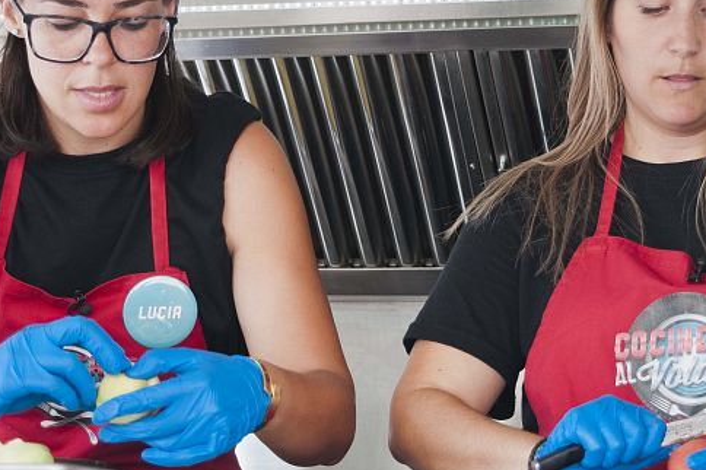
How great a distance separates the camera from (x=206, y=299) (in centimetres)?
202

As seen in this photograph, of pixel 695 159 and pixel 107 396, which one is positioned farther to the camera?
pixel 695 159

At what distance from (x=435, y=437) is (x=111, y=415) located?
559mm

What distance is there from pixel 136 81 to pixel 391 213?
4.28 feet

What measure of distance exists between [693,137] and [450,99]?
1088 mm

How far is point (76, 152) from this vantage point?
6.84ft

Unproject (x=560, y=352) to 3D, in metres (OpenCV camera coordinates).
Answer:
(0.30, 0.17, 1.83)

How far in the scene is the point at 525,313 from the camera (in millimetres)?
1928

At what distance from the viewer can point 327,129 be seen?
3.15 meters

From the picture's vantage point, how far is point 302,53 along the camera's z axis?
9.83ft

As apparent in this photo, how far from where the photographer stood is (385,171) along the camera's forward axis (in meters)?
3.12

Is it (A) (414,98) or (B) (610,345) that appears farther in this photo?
(A) (414,98)

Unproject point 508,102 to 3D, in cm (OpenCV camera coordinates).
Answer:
(37, -31, 297)

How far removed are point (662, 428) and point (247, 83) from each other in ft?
6.13

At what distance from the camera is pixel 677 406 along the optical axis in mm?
1749

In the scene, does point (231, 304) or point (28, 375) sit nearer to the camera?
point (28, 375)

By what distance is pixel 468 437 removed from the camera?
5.81 ft

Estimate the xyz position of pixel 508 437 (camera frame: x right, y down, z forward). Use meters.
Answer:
(0.21, 0.28, 1.72)

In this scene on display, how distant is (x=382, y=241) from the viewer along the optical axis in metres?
3.23

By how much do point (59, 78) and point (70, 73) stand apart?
23 millimetres

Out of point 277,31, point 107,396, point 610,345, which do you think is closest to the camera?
point 107,396

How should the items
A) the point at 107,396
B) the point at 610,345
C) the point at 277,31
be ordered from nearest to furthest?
the point at 107,396, the point at 610,345, the point at 277,31

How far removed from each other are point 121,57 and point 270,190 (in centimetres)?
32
